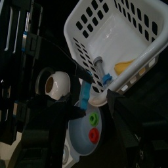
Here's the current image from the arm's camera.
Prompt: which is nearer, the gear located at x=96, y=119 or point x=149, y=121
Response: Point x=149, y=121.

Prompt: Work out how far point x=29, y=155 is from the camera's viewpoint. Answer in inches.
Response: 2.7 in.

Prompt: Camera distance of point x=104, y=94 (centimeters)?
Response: 20.7 cm.

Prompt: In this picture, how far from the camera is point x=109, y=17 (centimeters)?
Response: 37.9 cm.

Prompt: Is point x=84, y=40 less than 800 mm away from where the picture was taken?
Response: Yes.

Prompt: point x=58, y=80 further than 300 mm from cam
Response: Yes.

